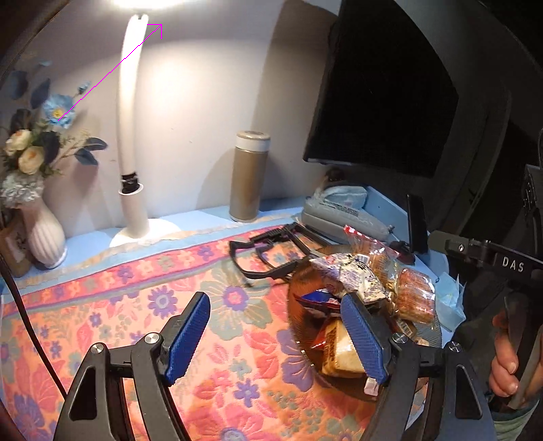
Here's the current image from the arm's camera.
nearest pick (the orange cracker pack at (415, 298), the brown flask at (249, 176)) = The orange cracker pack.
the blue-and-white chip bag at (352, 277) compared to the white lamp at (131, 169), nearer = The blue-and-white chip bag.
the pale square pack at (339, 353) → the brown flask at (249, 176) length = 35 cm.
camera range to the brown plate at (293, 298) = 27 cm.
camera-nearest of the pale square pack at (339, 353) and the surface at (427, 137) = The pale square pack at (339, 353).
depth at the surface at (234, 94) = 34 cm.
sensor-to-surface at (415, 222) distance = 46 cm.
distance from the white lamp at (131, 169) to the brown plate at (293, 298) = 33 cm.
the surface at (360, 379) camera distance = 21 cm.
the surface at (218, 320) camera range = 28 cm.
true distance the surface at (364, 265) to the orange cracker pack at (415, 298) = 11 cm.
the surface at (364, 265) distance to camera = 23 cm.
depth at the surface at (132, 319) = 24 cm.
